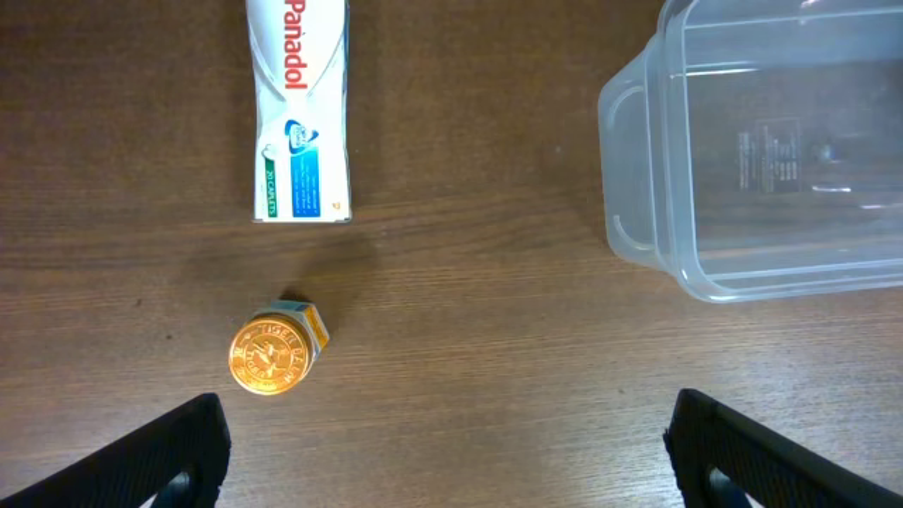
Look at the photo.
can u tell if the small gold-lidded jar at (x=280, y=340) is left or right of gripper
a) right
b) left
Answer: b) left
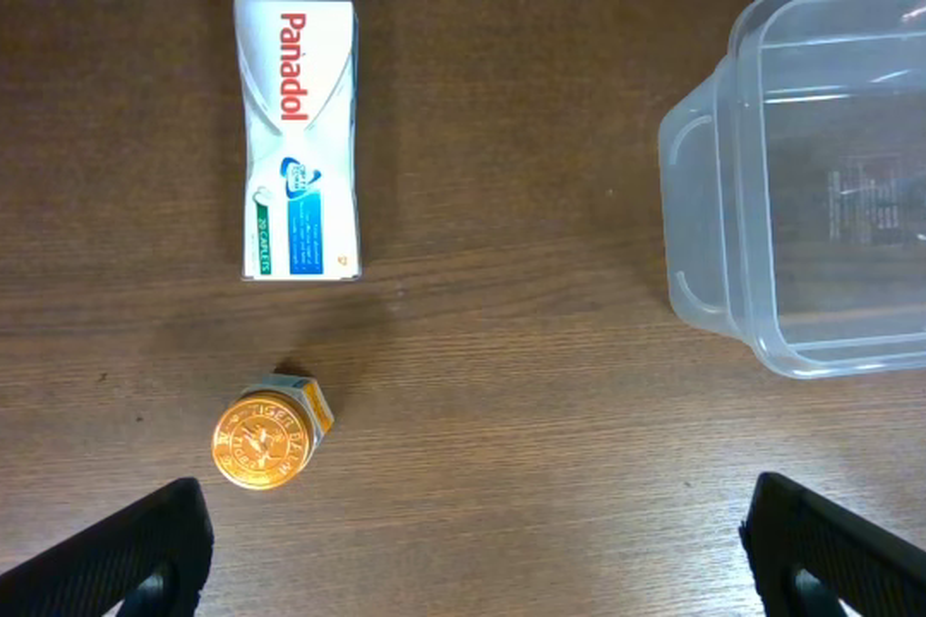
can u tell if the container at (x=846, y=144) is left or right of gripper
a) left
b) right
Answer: b) right
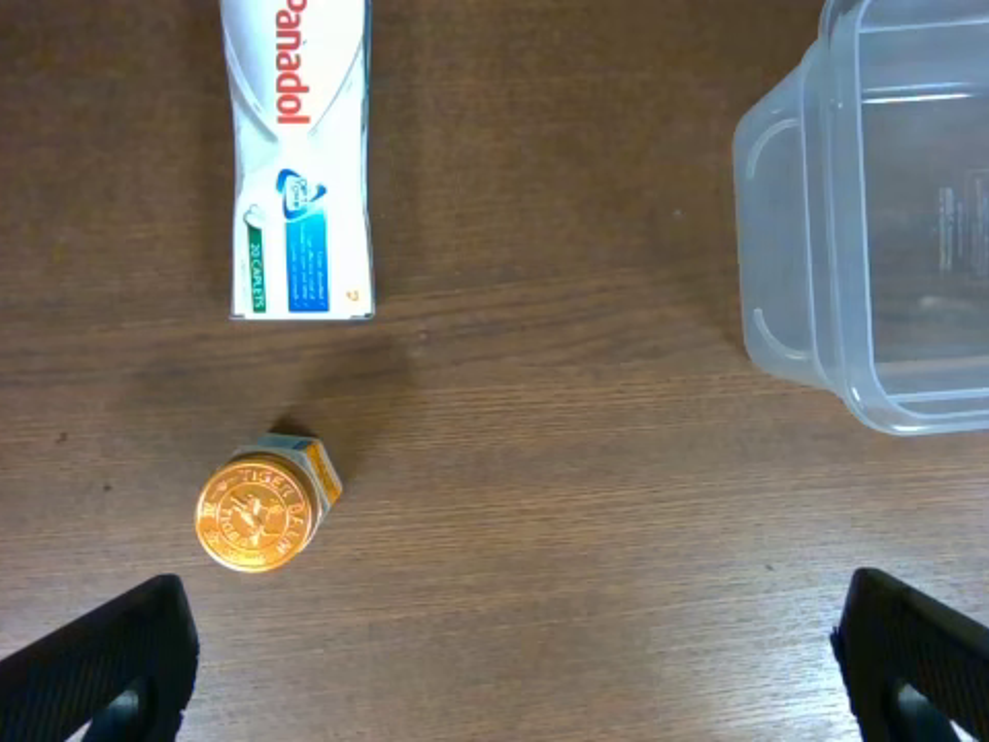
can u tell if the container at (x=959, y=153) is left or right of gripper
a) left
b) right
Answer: b) right
